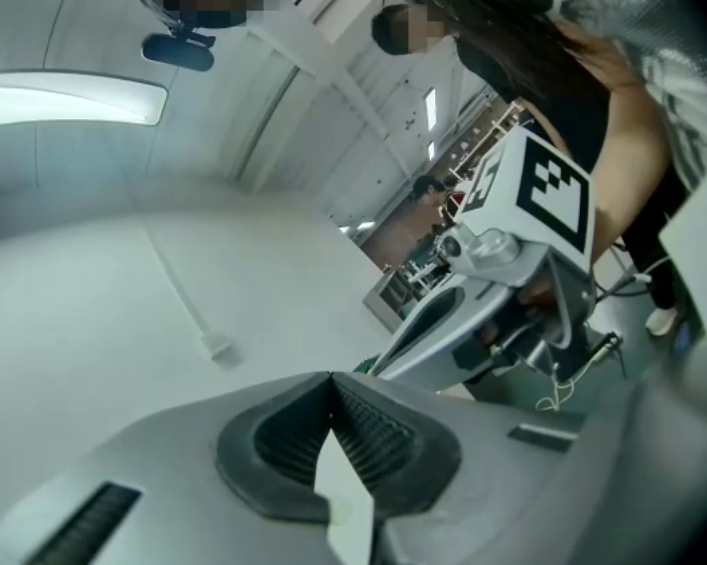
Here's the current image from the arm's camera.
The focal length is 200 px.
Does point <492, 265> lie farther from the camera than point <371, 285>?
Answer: no
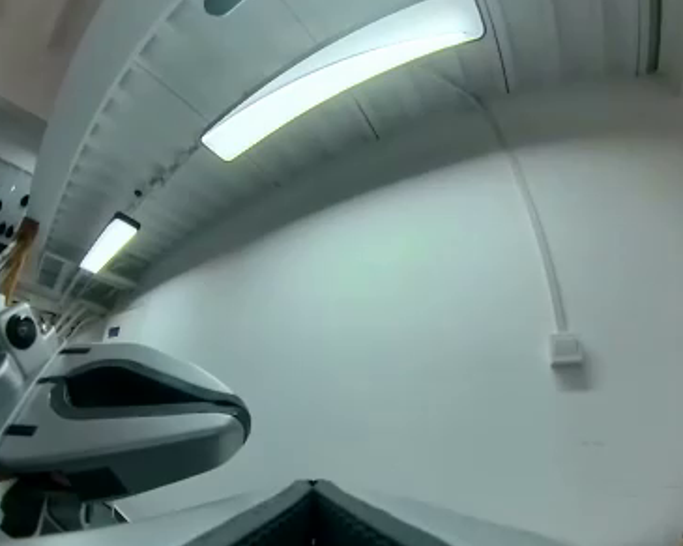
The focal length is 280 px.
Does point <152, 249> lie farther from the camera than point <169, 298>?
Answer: yes
